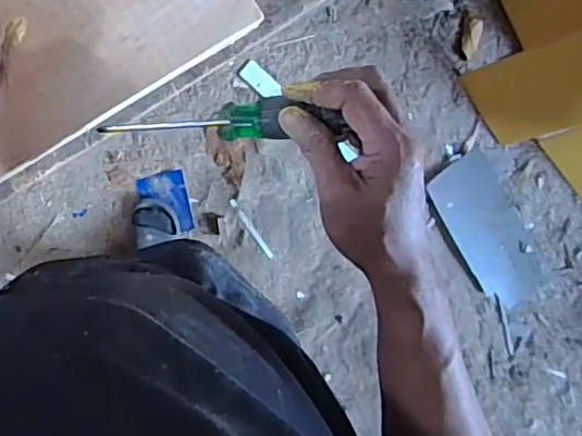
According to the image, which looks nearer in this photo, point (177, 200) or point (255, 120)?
point (255, 120)

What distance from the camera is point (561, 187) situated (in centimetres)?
162.3

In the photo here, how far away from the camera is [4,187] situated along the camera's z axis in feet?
1.800

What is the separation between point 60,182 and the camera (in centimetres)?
132.3

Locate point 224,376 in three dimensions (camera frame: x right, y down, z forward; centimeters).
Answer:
(-4.0, 8.9, 37.1)

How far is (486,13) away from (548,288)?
66.6 centimetres

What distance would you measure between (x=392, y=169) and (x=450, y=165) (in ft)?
3.884

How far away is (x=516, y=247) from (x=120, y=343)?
1404mm

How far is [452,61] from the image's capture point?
1.503 meters

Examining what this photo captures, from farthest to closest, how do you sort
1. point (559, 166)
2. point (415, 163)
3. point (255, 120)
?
point (559, 166), point (255, 120), point (415, 163)

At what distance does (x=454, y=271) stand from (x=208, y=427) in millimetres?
1310

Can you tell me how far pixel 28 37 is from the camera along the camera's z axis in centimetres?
50.1

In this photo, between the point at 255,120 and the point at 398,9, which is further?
the point at 398,9

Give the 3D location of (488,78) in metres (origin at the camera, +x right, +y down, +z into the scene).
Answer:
(0.491, -0.360, 1.681)

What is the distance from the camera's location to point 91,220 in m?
1.378

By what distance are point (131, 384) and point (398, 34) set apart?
1278 mm

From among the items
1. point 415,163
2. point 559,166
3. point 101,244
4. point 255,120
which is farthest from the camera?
point 559,166

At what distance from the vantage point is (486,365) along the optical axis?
1607mm

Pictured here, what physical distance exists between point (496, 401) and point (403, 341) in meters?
1.272

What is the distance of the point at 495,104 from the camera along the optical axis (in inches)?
67.02

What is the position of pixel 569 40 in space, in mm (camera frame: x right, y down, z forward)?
(582, -385, 1433)

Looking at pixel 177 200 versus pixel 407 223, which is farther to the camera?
pixel 177 200

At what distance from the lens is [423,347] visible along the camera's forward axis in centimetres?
44.0
